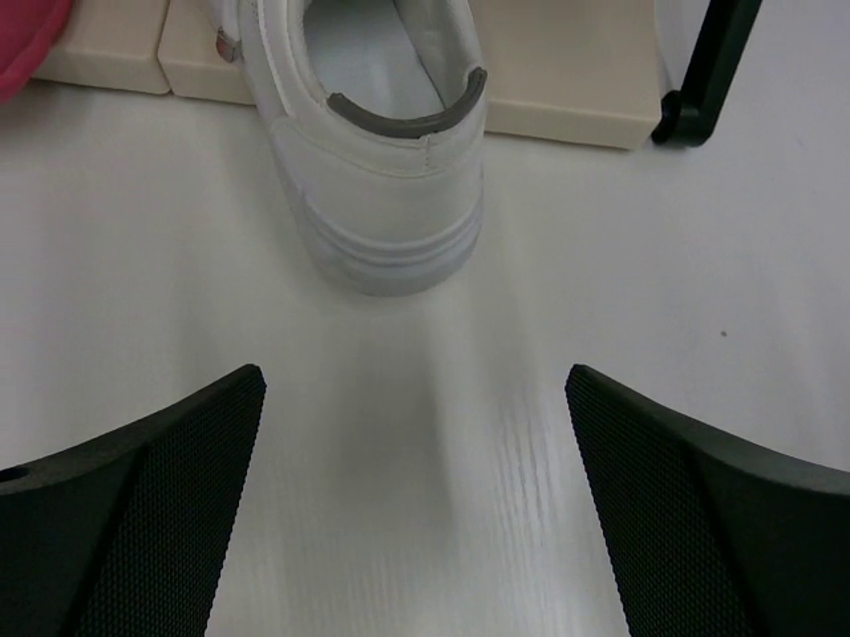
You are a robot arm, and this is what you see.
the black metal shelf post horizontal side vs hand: right
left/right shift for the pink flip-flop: 146 mm left
